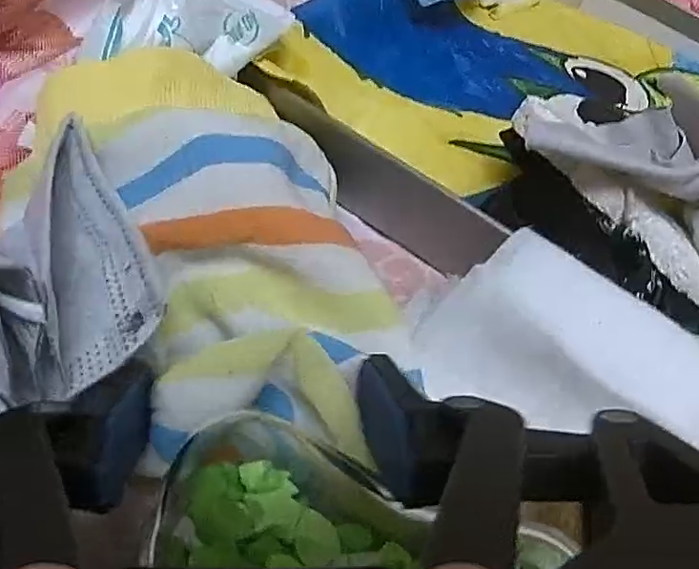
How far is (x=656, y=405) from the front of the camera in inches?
6.76

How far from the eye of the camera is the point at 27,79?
0.820 feet

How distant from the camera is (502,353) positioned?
0.19 meters

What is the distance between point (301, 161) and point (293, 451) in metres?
0.09

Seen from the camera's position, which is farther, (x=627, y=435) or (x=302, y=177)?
(x=302, y=177)

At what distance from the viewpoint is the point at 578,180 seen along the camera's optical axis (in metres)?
0.22

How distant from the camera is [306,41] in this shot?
0.27m

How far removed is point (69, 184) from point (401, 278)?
0.12 meters

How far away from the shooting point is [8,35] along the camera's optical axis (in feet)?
0.81

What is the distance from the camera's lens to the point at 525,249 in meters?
0.20

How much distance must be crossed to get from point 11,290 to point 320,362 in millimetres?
68

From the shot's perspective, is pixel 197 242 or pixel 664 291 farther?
pixel 664 291

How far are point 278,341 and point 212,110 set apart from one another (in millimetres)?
78

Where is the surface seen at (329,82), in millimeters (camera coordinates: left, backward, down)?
(7, -281, -82)

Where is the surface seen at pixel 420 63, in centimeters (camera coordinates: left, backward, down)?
(-3.5, -32.1, -10.3)

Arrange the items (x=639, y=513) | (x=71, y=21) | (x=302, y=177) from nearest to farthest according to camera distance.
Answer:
(x=639, y=513) < (x=302, y=177) < (x=71, y=21)

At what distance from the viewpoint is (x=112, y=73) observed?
0.20 m

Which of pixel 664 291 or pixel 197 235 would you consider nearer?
pixel 197 235

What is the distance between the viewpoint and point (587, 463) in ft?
0.30

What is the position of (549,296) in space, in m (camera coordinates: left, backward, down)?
(-0.055, -0.189, 0.004)

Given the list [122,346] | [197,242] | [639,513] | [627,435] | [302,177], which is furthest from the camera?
[302,177]

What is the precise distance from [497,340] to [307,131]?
0.10 m

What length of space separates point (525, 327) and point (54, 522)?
0.14m
